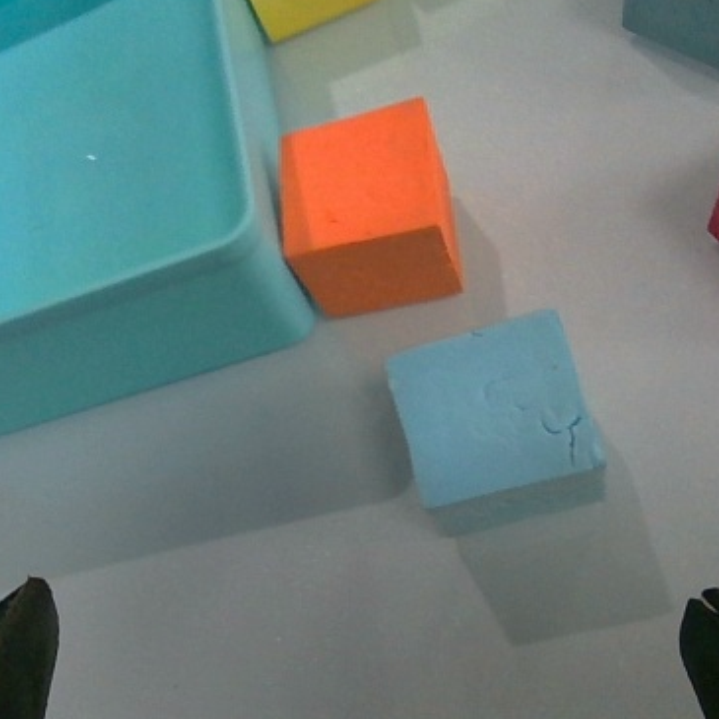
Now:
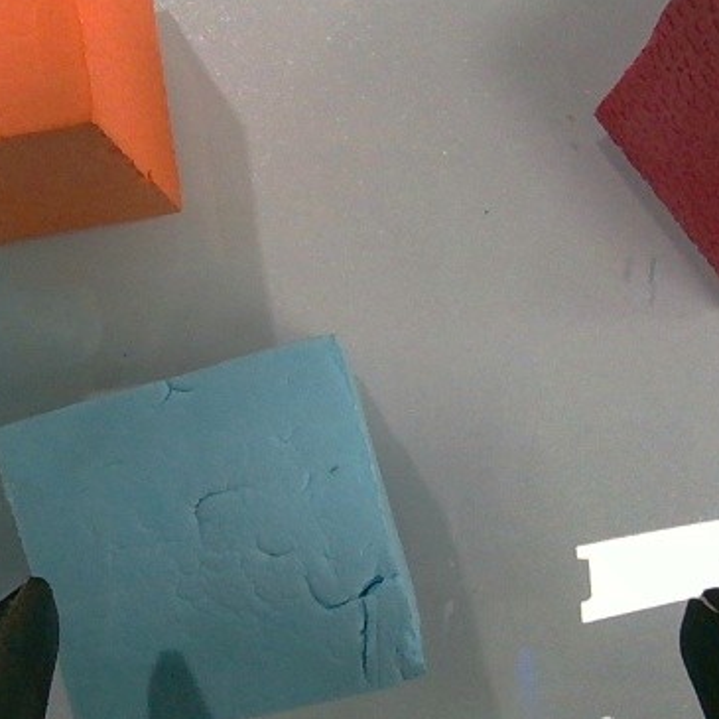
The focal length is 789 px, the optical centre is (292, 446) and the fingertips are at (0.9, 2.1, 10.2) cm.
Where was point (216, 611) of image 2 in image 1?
[494, 436]
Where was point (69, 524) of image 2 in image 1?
[421, 398]
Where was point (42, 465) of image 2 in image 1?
[408, 372]
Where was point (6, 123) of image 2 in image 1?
[397, 227]
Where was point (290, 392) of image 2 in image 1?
[532, 334]
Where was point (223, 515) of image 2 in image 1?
[498, 391]
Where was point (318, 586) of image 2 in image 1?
[547, 422]
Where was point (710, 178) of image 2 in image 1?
out of view
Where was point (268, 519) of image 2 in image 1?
[521, 392]
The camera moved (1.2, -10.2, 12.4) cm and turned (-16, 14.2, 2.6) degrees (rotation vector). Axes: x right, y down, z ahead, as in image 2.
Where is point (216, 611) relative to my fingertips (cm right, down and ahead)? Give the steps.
Same point in image 1: (494, 436)
Lens distortion: small
Without the rotation = (494, 436) rotated by (16, -14.2, -2.6) degrees = (292, 207)
Parallax in y = 207 − 611 = -404 px
Pixels from centre = 207 − 446 = -239 px
Depth = (focal length × move down − pixels from centre × move ahead) / parallax = (789 × (-10.2) − (-239) × 12.4) / (-404) = (-8047.8 − (-2963.6)) / (-404) = -5084.2 / (-404) = 12.6 cm
Right of the camera = (x − centre x) × depth / focal length = (216 − 292) × 12.6 / 789 = -1.2 cm
Down from the camera = (y − centre y) × depth / focal length = (611 − 446) × 12.6 / 789 = 2.6 cm
Offset = (right, down, depth) − fingertips = (-1.2, 2.6, 12.6) − (0.9, 2.1, 10.2) = (-2.1, 0.5, 2.4) cm
Between the fingers? no
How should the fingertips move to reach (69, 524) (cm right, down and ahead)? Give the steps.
Same point in image 1: (421, 398)
Lens distortion: small
Without the rotation = (421, 398) rotated by (16, -14.2, -2.6) degrees = (217, 166)
Parallax in y = 166 − 524 = -358 px
Pixels from centre = 166 − 446 = -280 px
Depth = (focal length × move down − pixels from centre × move ahead) / parallax = (789 × (-10.2) − (-280) × 12.4) / (-358) = (-8047.8 − (-3472)) / (-358) = -4575.8 / (-358) = 12.8 cm
Right of the camera = (x − centre x) × depth / focal length = (69 − 292) × 12.8 / 789 = -3.6 cm
Down from the camera = (y − centre y) × depth / focal length = (524 − 446) × 12.8 / 789 = 1.3 cm
Offset = (right, down, depth) − fingertips = (-3.6, 1.3, 12.8) − (0.9, 2.1, 10.2) = (-4.5, -0.8, 2.6) cm
Between the fingers? no
